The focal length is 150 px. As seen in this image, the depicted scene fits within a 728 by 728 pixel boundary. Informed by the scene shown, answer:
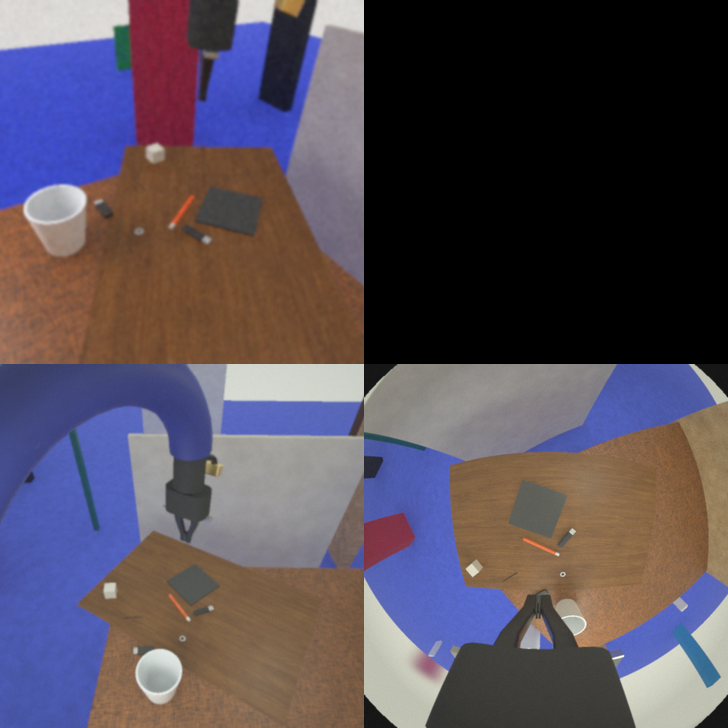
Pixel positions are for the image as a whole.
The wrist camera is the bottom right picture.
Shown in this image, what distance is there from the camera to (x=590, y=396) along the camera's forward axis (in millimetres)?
467

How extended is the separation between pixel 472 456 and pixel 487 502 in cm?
53.1

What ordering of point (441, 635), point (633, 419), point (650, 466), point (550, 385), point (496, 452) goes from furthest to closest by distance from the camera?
1. point (441, 635)
2. point (633, 419)
3. point (496, 452)
4. point (550, 385)
5. point (650, 466)

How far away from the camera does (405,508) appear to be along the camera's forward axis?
3.513ft

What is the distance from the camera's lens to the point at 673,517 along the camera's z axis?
1.073 ft

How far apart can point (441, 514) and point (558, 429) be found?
1.240m

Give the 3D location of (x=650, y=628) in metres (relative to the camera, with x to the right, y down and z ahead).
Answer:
(1.666, 1.313, 1.650)

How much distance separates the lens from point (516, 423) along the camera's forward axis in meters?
0.526

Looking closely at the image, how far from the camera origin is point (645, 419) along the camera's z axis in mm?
800

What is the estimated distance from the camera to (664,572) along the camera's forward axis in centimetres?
38.8

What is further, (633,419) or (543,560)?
(633,419)

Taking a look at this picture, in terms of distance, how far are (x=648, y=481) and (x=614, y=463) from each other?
0.368 feet

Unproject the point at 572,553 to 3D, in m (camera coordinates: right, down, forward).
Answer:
(0.066, 0.020, 0.363)

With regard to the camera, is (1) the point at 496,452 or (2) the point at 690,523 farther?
(1) the point at 496,452

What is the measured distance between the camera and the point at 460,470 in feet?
0.957

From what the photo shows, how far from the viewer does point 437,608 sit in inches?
59.11

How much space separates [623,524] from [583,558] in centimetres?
13.6
